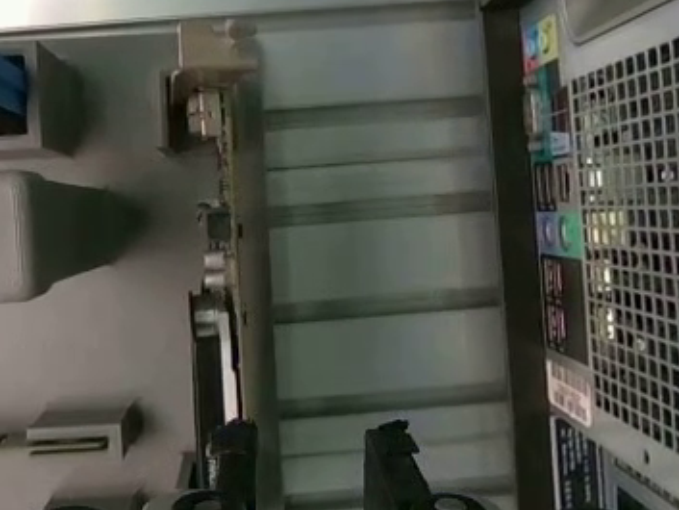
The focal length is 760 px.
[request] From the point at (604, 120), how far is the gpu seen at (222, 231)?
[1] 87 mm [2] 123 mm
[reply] 2
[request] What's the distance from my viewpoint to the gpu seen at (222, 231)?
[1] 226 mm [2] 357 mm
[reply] 1
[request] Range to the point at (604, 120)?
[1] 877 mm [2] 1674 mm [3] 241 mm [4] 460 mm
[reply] 3
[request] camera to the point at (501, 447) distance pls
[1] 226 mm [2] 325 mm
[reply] 2
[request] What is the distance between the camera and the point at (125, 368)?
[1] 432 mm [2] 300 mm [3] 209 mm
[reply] 2
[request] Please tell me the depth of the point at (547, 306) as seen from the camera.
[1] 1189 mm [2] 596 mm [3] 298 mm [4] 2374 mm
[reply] 3
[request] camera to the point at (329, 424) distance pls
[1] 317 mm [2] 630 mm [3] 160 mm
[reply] 1
